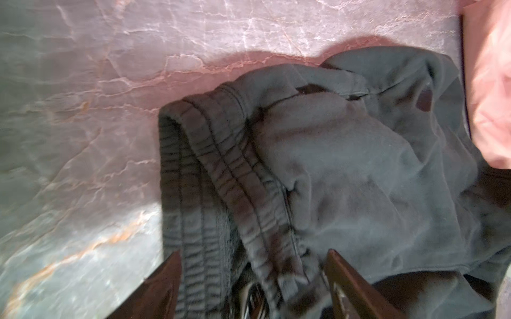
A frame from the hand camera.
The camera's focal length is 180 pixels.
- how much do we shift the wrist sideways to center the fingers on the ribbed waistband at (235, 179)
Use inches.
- 0.5 inches to the left
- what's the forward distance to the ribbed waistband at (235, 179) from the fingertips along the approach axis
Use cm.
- 4.8 centimetres
